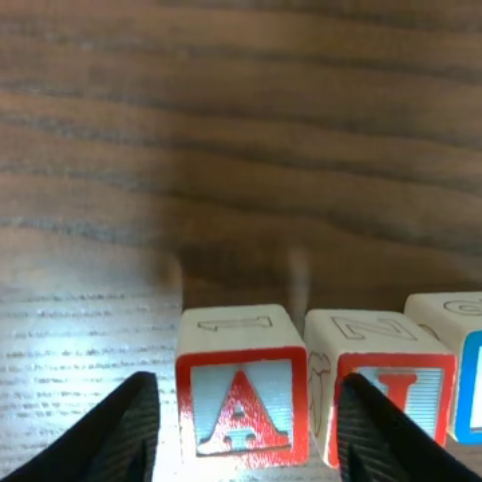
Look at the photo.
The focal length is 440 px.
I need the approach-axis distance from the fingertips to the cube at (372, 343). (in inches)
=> 0.4 in
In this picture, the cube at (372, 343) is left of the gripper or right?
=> Right
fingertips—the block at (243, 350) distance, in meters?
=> 0.014 m
